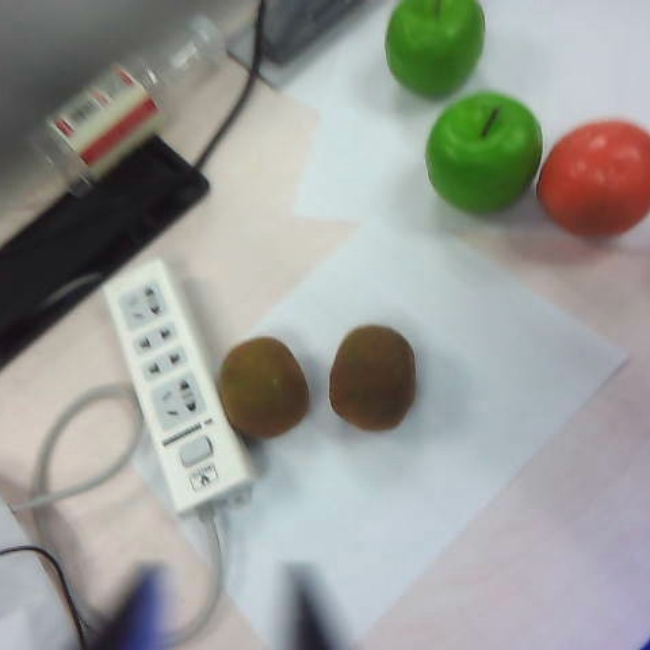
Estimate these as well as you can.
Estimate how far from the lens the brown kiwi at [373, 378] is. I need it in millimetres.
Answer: Roughly 392 millimeters from the viewpoint.
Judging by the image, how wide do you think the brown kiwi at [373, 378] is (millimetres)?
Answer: Around 56 millimeters across.
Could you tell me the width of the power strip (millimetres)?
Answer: The power strip: about 55 millimeters.
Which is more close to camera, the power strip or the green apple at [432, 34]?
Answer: The power strip.
